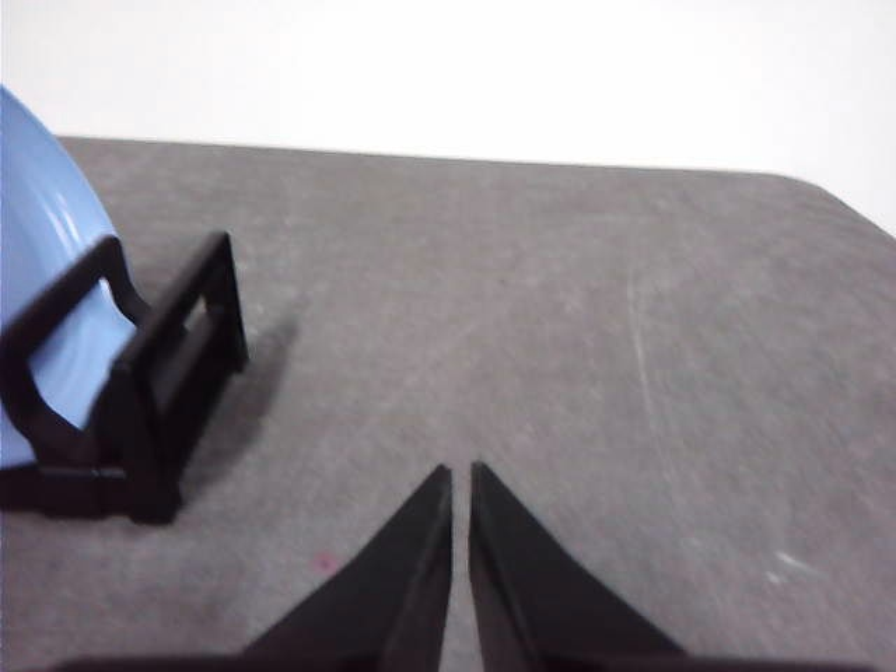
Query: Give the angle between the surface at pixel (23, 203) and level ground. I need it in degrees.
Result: 52
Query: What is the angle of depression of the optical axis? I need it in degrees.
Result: 33
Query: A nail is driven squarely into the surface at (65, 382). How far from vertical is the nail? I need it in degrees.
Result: 63
